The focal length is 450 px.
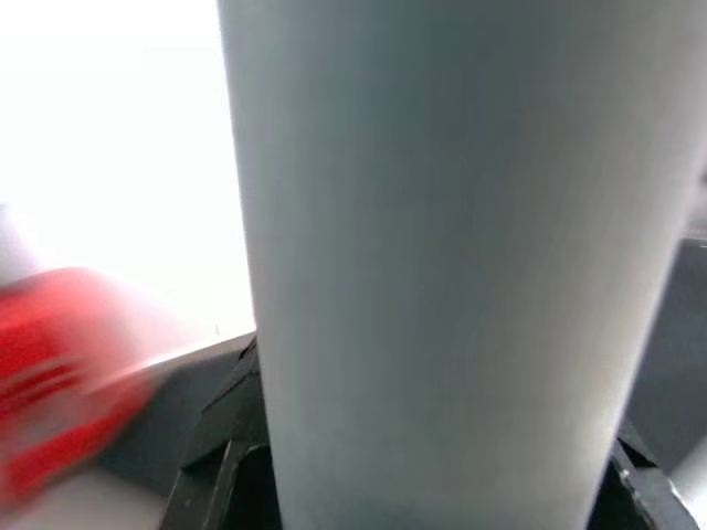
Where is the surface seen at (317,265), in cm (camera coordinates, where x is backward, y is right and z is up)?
(-4.5, -0.4, -0.1)

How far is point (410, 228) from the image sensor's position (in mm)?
41

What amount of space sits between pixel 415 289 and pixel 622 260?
0.020 m

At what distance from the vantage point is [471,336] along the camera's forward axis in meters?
0.045

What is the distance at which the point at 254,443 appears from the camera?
0.064 metres

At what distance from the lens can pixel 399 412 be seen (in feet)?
0.163

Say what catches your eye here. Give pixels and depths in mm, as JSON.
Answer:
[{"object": "leg", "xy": [441, 253], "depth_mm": 41}]

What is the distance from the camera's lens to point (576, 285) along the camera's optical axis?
0.043 meters

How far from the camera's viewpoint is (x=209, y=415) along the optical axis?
72mm

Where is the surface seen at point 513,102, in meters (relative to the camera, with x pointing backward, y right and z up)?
(-0.036, 0.013, 0.013)

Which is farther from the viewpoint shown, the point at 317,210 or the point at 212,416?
the point at 212,416

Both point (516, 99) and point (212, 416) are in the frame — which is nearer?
point (516, 99)

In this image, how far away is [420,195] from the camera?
0.039 m

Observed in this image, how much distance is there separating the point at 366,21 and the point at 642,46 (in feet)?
0.073

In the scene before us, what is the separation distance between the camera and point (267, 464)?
65 millimetres

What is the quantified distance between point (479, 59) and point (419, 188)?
11 mm
